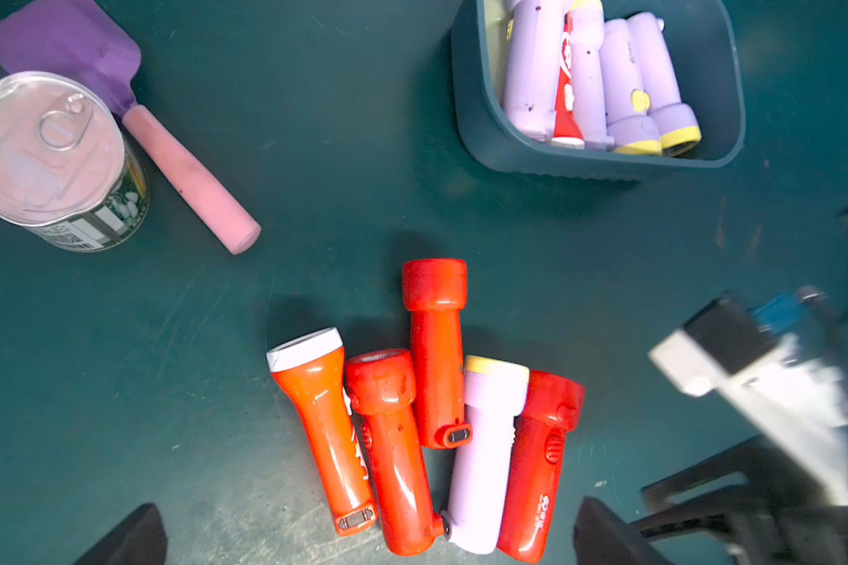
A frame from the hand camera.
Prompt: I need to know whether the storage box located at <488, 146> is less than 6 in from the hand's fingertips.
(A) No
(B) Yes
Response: A

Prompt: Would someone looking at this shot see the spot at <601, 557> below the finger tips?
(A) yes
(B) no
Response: A

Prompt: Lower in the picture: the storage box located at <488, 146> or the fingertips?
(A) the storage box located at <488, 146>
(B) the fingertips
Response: B

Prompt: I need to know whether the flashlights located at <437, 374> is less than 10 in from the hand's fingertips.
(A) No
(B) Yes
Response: B

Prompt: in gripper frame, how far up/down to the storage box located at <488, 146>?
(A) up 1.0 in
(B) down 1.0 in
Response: A

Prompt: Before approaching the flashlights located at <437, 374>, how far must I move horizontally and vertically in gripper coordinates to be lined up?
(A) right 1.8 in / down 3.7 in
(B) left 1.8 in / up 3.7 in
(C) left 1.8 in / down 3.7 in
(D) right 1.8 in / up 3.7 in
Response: A

